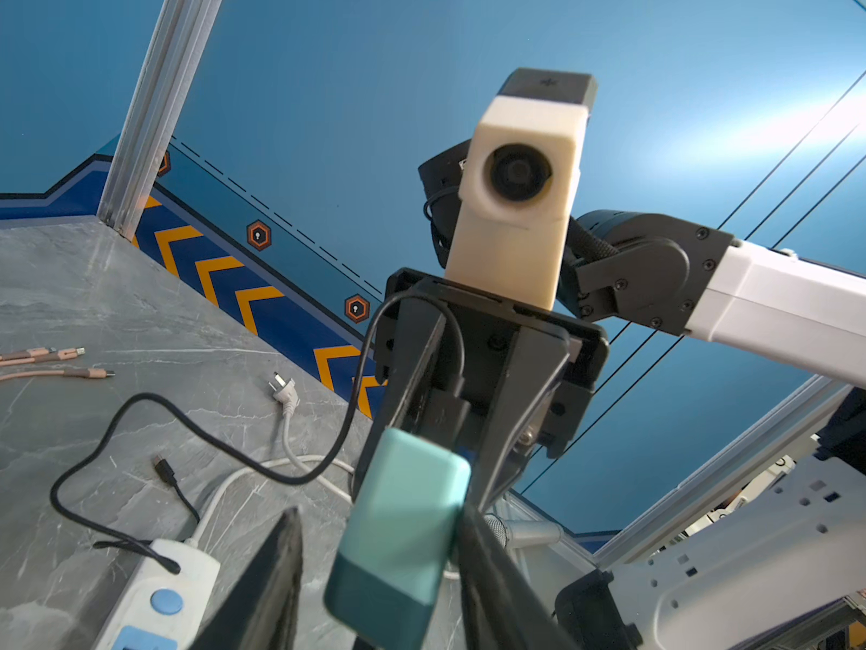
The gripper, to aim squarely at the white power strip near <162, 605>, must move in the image down.
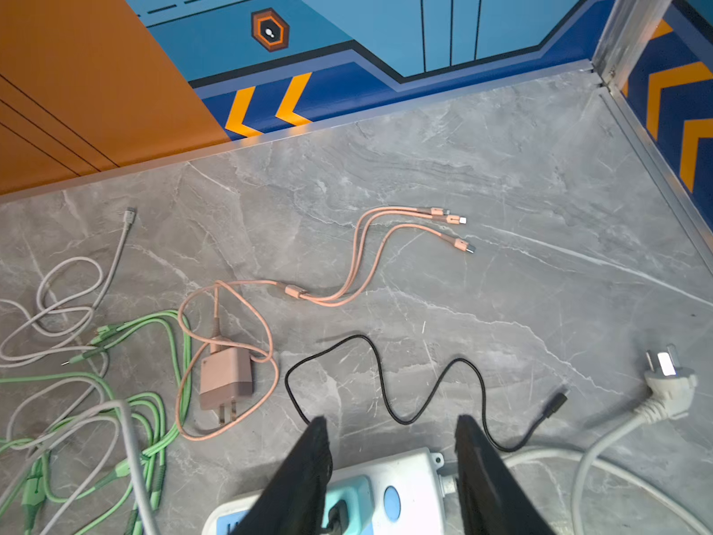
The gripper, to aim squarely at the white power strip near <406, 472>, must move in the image down.
